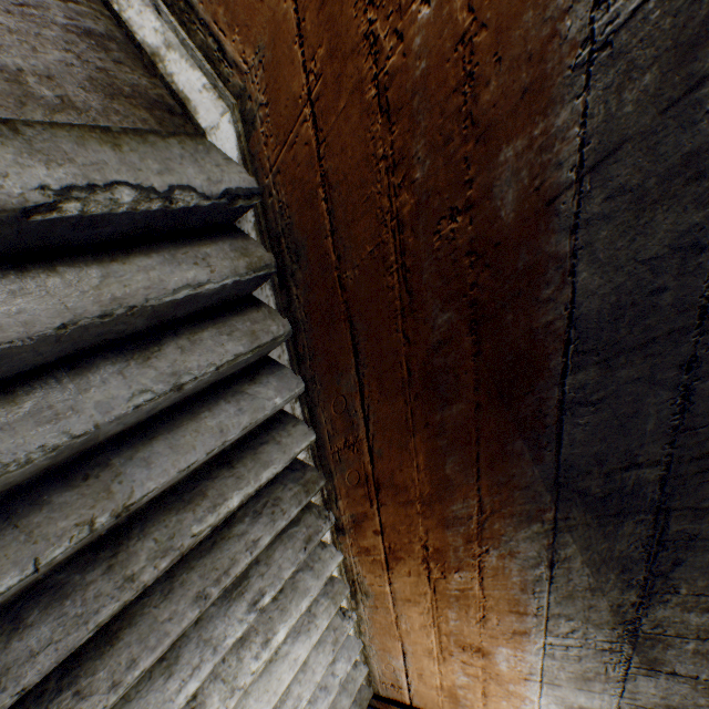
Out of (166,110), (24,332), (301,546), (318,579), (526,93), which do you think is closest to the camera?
(526,93)

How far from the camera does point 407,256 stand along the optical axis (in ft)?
4.00

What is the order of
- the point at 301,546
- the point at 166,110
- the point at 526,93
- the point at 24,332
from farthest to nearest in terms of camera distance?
the point at 301,546
the point at 166,110
the point at 24,332
the point at 526,93

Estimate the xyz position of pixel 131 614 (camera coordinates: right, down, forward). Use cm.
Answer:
(-82, 96, 131)

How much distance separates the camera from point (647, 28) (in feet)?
2.37

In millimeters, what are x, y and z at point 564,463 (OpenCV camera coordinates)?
(702, 365, 1186)

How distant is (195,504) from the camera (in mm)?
1434

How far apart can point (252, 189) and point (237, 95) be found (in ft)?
1.10

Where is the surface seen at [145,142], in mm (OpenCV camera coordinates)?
(-714, -725, 1212)

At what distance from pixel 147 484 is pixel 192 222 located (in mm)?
964

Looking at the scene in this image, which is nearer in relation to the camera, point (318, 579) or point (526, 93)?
point (526, 93)

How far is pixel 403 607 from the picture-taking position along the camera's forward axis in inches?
82.7

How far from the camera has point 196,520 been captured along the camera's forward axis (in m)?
1.41

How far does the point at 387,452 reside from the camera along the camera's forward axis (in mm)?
1660

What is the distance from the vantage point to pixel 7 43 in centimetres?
110

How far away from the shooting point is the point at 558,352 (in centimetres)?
106

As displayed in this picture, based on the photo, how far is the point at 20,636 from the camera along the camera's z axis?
40.4 inches

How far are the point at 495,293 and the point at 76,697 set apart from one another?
1.86 meters

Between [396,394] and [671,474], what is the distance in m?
0.89

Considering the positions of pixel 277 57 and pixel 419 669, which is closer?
pixel 277 57

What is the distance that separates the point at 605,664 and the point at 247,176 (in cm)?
243

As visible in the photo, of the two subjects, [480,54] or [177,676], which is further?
[177,676]

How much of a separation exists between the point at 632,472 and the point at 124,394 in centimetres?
160
